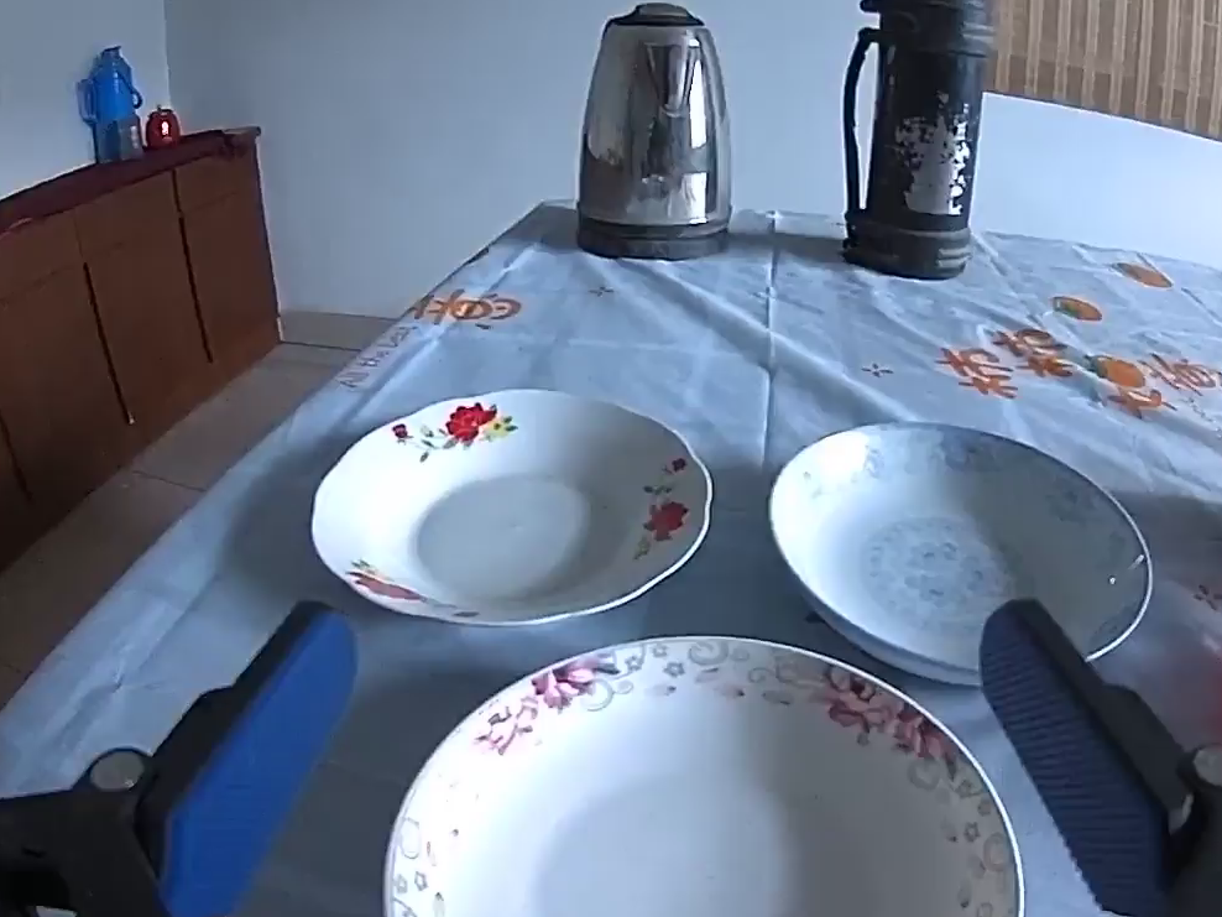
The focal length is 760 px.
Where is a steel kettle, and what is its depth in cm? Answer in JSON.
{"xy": [656, 116], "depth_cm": 68.4}
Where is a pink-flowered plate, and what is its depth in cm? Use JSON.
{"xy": [703, 894], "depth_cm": 18.7}
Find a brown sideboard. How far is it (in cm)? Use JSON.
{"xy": [51, 279], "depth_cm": 141.0}
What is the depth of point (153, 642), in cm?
25.8
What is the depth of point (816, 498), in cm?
35.2
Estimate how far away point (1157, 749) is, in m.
0.067
